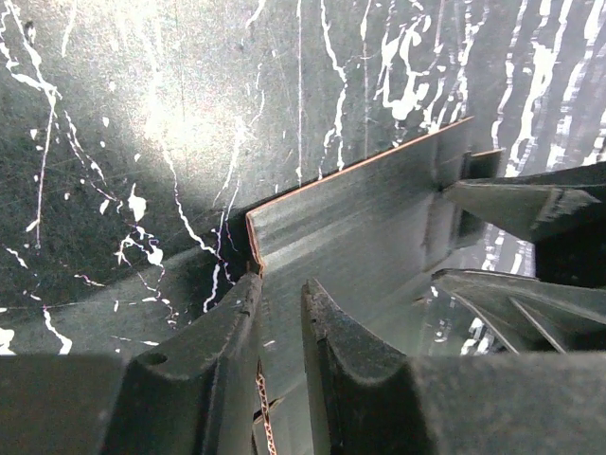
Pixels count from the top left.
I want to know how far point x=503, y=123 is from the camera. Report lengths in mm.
Around 268 millimeters.
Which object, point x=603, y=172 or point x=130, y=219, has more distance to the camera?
Point x=603, y=172.
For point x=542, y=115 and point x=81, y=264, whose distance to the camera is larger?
Point x=542, y=115.
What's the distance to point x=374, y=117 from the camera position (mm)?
Around 192 millimeters.
